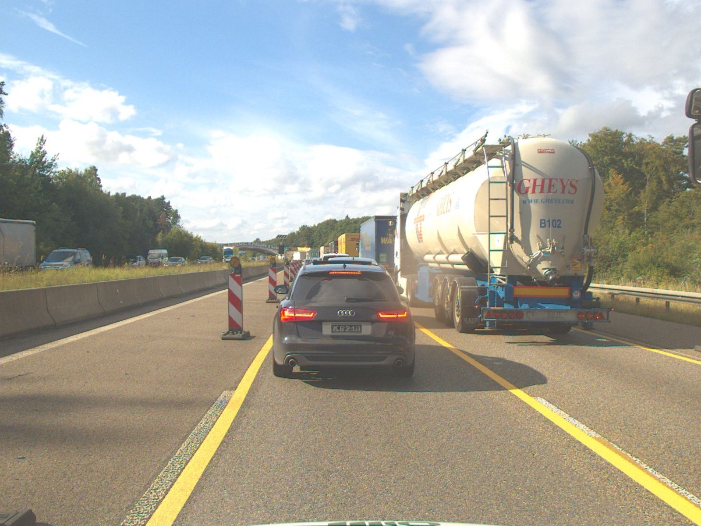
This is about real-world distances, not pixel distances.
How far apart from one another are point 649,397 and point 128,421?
569 centimetres

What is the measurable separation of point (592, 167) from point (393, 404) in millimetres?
7565

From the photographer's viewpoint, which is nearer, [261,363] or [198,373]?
[198,373]

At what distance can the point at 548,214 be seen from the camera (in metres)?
12.9

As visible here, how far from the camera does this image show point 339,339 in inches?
333

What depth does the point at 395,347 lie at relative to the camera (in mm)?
8418

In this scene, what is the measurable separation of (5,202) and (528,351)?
185 ft

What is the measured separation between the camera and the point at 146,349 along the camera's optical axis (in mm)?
11846

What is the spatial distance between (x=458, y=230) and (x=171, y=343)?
6652 mm

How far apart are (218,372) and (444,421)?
373 centimetres

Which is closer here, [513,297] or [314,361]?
[314,361]

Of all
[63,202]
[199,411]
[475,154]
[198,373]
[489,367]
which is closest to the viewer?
[199,411]

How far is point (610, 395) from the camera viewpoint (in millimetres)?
8227

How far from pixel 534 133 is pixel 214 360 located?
24.4 ft

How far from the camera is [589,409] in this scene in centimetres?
738

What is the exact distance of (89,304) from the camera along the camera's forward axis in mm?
17979

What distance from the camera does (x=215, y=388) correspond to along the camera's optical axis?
837 centimetres

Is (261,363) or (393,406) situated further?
(261,363)

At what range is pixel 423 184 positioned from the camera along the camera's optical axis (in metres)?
21.1

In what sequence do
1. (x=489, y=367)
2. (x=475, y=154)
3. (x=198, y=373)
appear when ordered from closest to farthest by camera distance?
(x=198, y=373) < (x=489, y=367) < (x=475, y=154)

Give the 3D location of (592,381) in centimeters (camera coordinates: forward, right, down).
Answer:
(915, 312, 146)

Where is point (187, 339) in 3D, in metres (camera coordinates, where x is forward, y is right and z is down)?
(13.37, -3.08, 1.38)

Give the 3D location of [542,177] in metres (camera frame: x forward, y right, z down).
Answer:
(12.92, 3.51, -1.48)
